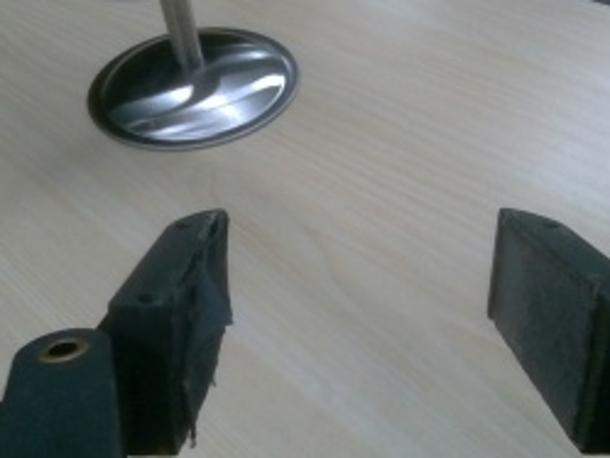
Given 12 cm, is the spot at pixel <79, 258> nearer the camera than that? no
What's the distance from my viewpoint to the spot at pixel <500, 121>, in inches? approximately 13.1 in
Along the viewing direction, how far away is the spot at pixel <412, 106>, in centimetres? approximately 34.7 cm
